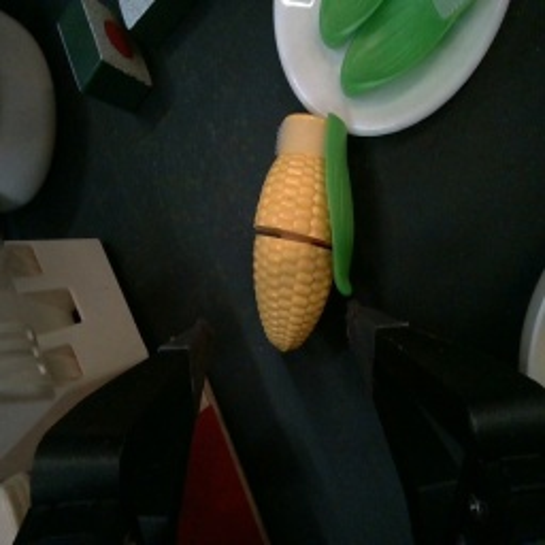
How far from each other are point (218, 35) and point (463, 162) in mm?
142

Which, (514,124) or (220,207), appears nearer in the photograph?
(514,124)

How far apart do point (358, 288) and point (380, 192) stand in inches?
1.45

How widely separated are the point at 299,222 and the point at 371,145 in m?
0.050

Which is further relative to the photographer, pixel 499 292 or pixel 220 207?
pixel 220 207

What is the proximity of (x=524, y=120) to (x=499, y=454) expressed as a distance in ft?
0.385

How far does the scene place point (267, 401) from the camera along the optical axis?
19.2cm

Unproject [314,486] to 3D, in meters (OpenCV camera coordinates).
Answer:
(0.022, 0.088, 0.184)

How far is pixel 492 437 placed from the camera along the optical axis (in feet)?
0.234

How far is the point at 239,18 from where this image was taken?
7.38 inches

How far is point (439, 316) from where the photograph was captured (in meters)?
0.154

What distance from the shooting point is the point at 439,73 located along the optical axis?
14.2cm

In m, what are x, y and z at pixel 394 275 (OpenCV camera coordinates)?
(0.059, 0.000, 0.161)

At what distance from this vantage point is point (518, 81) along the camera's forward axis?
13.9 cm

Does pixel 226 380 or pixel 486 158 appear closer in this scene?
pixel 486 158

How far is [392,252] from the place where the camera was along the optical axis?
161mm

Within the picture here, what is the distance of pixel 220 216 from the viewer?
0.198m
